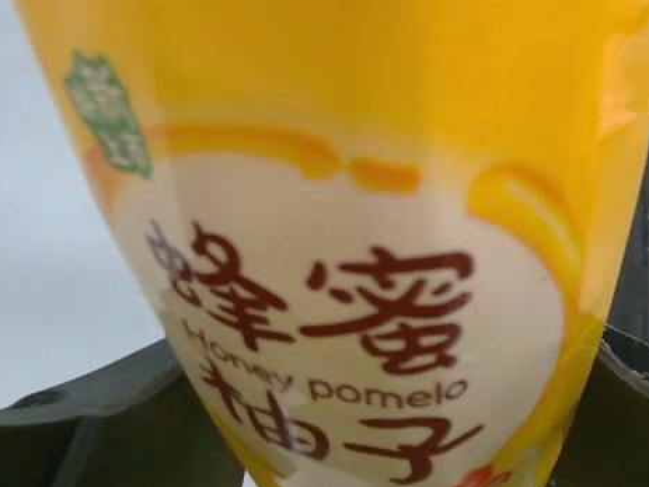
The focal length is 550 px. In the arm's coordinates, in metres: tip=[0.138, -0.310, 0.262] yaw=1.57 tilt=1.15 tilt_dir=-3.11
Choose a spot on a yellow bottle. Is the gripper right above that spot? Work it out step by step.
Yellow bottle: at (359, 108)
Where the gripper would land: (398, 294)
Gap right in the image ≈ 0.008 m, ignoring height (the point only appears left of the landing spot because of the viewpoint)
Gap up in the image ≈ 0.000 m
Image right, in the arm's axes = (cos(yaw), sin(yaw)) = (cos(1.57), sin(1.57)) = (0.001, 1.000)
Image up, in the arm's axes = (-sin(yaw), cos(yaw)) = (-1.000, 0.001)
Move = gap right * image right + gap up * image up = 0.008 * (0.001, 1.000) + 0.000 * (-1.000, 0.001) = (0.000, 0.008) m
New position = tip + move = (0.138, -0.310) + (0.000, 0.008) = (0.138, -0.302) m
Length of the move = sqrt(0.000^2 + 0.008^2) = 0.008 m
Lined up (within 0.02 m)? 0.008 < 0.02, so yes
